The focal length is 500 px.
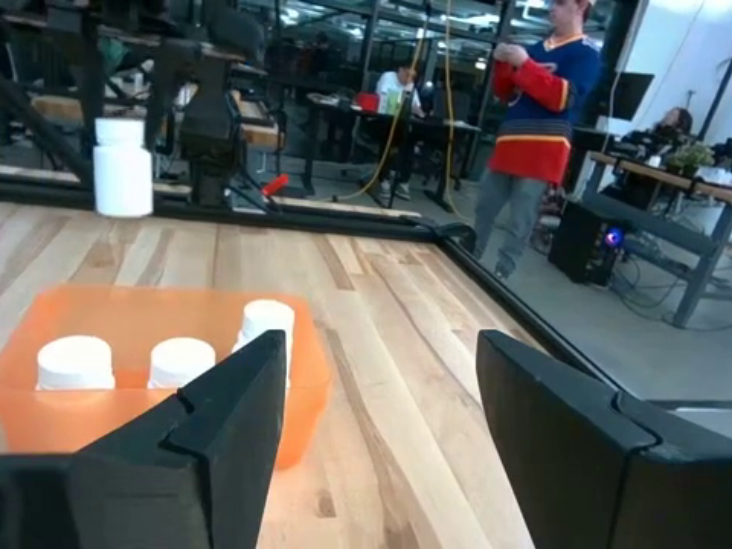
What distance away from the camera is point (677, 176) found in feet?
9.97

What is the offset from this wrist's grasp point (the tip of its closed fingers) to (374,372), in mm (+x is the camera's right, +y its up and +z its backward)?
(1, -68, -328)

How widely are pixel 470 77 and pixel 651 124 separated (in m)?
1.43

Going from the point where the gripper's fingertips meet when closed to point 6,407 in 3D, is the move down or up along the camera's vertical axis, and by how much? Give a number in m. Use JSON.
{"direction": "down", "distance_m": 0.048}

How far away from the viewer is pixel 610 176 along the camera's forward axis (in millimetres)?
3644

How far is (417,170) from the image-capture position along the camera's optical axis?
4.38 metres

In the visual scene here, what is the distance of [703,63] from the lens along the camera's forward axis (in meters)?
3.59

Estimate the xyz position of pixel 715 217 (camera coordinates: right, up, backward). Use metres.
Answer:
(2.131, 0.349, -3.091)

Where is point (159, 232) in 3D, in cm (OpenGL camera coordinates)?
(-27.6, 5.6, -65.1)

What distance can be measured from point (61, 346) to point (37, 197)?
504mm

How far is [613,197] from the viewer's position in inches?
140.95

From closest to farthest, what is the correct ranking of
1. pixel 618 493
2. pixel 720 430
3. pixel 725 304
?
pixel 618 493 → pixel 720 430 → pixel 725 304

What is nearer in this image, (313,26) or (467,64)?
(313,26)

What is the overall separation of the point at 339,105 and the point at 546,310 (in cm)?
198.3

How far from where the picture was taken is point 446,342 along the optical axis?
0.52m

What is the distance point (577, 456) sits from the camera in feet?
0.23

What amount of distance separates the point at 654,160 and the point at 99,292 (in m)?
3.81

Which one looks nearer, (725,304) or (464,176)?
(725,304)

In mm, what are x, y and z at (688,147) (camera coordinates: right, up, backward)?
(2025, 801, -3180)

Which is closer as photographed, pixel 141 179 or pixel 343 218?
pixel 141 179

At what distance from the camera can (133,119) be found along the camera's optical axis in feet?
1.18

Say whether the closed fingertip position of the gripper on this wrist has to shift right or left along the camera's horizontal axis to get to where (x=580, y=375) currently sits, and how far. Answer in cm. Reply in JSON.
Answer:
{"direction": "right", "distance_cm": 2.8}

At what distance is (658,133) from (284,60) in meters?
2.71

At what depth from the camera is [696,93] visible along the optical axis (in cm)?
364.6

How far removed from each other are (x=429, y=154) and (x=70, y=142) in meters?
3.91

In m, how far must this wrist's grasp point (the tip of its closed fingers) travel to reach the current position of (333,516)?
0.22

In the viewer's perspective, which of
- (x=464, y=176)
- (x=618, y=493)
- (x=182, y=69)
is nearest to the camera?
(x=618, y=493)
